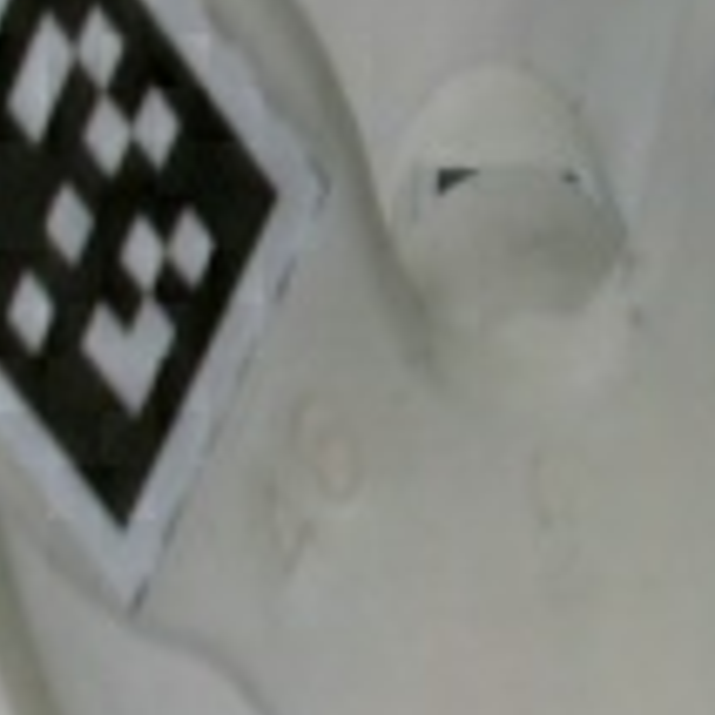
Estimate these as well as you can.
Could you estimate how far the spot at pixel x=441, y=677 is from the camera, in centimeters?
8.2

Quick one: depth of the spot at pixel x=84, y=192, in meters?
0.083

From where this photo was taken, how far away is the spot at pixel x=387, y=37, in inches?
7.3

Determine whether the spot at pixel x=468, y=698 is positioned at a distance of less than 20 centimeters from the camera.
Yes

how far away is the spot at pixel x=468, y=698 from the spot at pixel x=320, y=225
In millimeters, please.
23

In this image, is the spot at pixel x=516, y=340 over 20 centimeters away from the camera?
No

